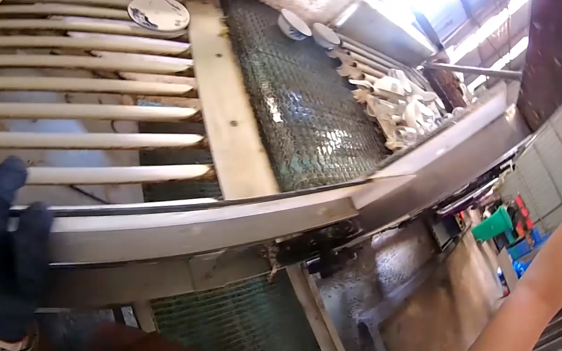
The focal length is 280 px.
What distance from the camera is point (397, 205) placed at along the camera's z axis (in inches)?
18.78

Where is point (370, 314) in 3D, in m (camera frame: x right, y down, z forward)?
(0.744, 1.233, 2.110)

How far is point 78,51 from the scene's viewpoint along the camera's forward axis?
1.372 feet

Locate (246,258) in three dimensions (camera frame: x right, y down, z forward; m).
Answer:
(-0.060, 0.145, 0.464)

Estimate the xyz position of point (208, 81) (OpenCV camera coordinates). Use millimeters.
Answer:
(-141, -177, 500)

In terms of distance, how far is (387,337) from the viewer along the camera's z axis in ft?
6.848

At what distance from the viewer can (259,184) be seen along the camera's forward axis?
44.2 cm

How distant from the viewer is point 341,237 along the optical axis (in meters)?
0.446

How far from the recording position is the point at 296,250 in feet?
1.741

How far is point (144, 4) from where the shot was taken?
506 mm

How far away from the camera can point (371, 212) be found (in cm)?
45.9

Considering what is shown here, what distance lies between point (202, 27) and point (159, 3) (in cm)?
13.1

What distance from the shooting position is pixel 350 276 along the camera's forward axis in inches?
88.22
